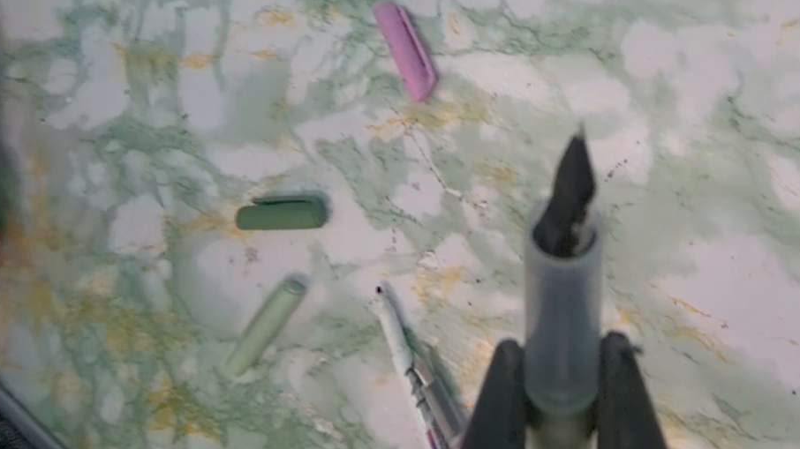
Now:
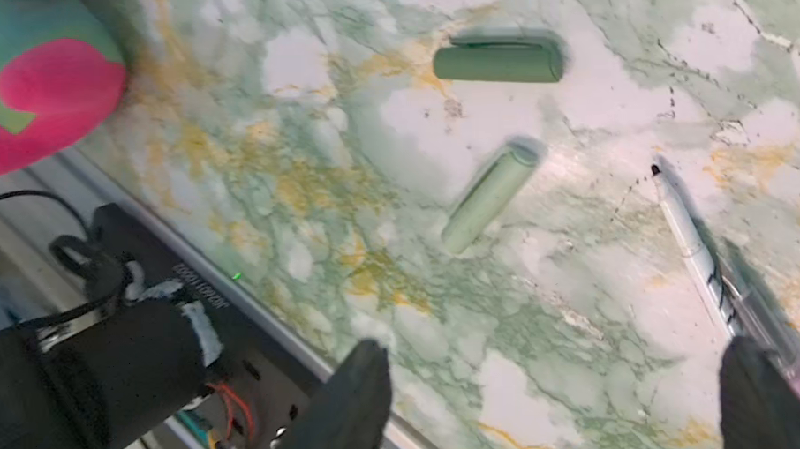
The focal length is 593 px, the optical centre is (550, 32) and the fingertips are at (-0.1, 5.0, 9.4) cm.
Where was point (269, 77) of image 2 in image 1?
[115, 237]
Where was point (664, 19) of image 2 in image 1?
[390, 181]
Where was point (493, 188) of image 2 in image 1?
[268, 317]
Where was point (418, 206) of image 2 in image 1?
[217, 340]
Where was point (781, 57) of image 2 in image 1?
[456, 204]
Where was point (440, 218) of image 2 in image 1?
[230, 348]
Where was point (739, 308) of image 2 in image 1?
[425, 394]
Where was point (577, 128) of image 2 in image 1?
[334, 263]
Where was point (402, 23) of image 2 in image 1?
[222, 189]
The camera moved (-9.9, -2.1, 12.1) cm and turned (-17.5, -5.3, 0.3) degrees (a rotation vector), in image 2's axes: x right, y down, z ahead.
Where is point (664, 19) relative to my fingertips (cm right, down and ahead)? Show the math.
Same point in image 1: (390, 181)
Lens distortion: small
With the camera's turn undone = (390, 181) rotated by (17.5, 5.3, -0.3) degrees = (452, -4)
Parallax in x = 452 - 664 = -212 px
Pixels from centre = 452 - 550 = -98 px
Depth = (focal length * move right - pixels from centre * move ahead) / parallax = (593 * (-9.9) - (-98) * 12.1) / (-212) = (-5870.7 - (-1185.8)) / (-212) = -4684.9 / (-212) = 22.1 cm
Right of the camera = (x - centre x) * depth / focal length = (664 - 550) * 22.1 / 593 = 4.2 cm
Down from the camera = (y - centre y) * depth / focal length = (19 - 32) * 22.1 / 593 = -0.5 cm
From the fingertips = (right, down, depth) - fingertips = (4.2, -0.5, 22.1) - (-0.1, 5.0, 9.4) = (4.3, -5.5, 12.7) cm
Between the fingers? no
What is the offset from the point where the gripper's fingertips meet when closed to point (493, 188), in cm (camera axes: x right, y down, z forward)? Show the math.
Same point in image 1: (268, 317)
Lens distortion: small
With the camera's turn undone = (268, 317) rotated by (17.5, 5.3, -0.3) degrees = (355, 112)
Parallax in x = 355 - 493 = -138 px
Pixels from centre = 355 - 550 = -195 px
Depth = (focal length * move right - pixels from centre * move ahead) / parallax = (593 * (-9.9) - (-195) * 12.1) / (-138) = (-5870.7 - (-2359.5)) / (-138) = -3511.2 / (-138) = 25.4 cm
Right of the camera ≈ -2.4 cm
Down from the camera ≈ 6.3 cm
From the fingertips = (right, down, depth) - fingertips = (-2.4, 6.3, 25.4) - (-0.1, 5.0, 9.4) = (-2.3, 1.3, 16.0) cm
Between the fingers? no
